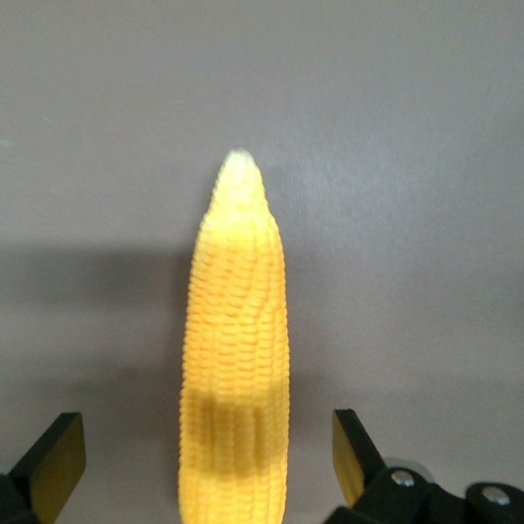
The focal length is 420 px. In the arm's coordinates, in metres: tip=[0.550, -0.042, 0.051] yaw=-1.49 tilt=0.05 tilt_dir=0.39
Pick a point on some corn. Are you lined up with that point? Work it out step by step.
Corn: pixel (236, 399)
Spot straight below the gripper: (211, 407)
Offset right in the image ≈ 0.010 m
Offset up in the image ≈ 0.003 m
Image right, in the arm's axes = (cos(yaw), sin(yaw)) = (cos(-1.49), sin(-1.49)) = (0.081, -0.997)
Image up, in the arm's axes = (-sin(yaw), cos(yaw)) = (0.997, 0.081)
Move = offset right · image right + offset up · image up = 0.010 · (0.081, -0.997) + 0.003 · (0.997, 0.081) = (0.004, -0.010) m
New position = tip + move = (0.550, -0.042) + (0.004, -0.010) = (0.554, -0.052) m
Length of the move = √(0.004² + (-0.010)²) = 0.011 m
Lined up (within 0.02 m)? 0.011 < 0.02, so yes
